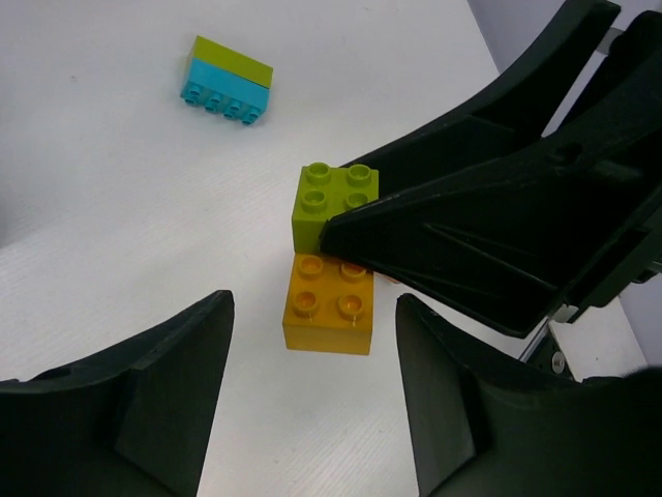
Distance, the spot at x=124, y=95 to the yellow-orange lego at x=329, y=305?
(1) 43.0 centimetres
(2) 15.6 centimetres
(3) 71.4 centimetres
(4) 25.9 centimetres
(4)

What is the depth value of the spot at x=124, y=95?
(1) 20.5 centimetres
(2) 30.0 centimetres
(2)

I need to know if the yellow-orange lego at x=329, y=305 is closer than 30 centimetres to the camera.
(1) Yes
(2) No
(1)

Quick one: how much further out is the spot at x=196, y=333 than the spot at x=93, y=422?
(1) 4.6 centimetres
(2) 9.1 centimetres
(1)

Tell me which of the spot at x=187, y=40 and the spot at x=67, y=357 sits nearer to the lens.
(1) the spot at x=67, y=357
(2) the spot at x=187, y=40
(1)

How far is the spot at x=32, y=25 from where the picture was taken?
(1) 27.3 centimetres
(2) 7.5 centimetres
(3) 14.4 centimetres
(1)

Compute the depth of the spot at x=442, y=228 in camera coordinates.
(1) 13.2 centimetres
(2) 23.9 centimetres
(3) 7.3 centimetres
(1)

